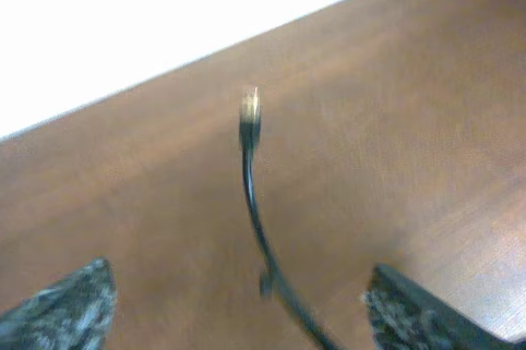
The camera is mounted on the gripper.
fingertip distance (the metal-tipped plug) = 375 mm.
